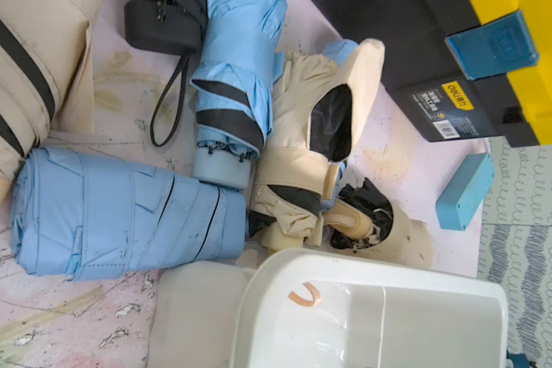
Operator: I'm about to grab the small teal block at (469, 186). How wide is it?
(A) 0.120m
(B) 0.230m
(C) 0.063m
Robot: C
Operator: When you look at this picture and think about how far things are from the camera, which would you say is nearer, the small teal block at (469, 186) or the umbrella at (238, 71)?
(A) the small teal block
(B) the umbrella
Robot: B
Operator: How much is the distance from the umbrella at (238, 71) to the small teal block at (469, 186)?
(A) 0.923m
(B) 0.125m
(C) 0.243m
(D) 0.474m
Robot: D
